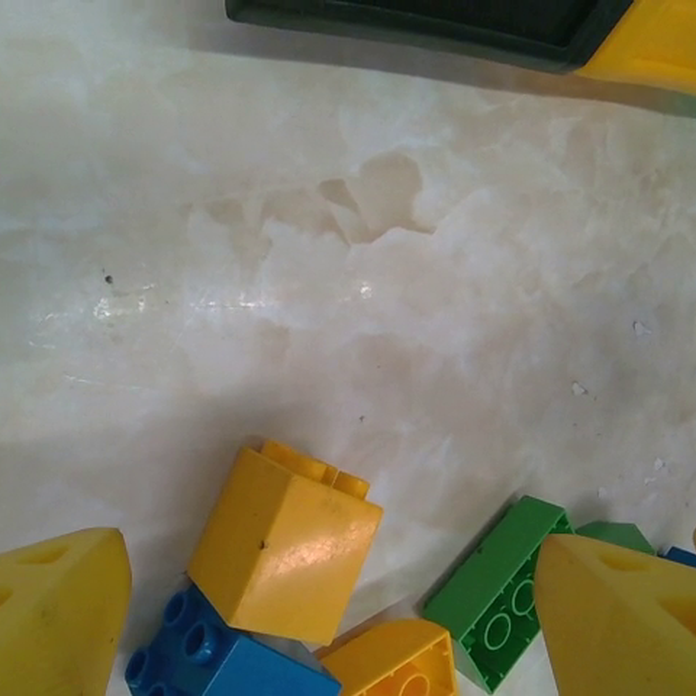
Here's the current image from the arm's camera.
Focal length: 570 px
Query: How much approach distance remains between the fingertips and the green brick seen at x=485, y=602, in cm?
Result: 6.7
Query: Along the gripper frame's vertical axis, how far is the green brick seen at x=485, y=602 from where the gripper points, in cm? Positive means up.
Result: -8.9
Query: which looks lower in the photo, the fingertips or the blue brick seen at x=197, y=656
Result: the blue brick seen at x=197, y=656
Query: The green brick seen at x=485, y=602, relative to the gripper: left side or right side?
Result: right
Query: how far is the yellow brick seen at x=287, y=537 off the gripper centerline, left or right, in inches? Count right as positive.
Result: -0.4
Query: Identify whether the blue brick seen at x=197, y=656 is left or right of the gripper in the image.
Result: left
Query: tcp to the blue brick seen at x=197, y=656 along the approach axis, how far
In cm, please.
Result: 1.9
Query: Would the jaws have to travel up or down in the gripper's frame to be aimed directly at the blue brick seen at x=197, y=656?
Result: down
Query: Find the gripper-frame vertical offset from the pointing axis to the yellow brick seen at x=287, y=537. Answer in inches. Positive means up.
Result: -1.1
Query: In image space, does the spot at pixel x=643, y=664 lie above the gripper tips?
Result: no
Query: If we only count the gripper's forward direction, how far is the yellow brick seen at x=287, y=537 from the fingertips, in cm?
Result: 3.5
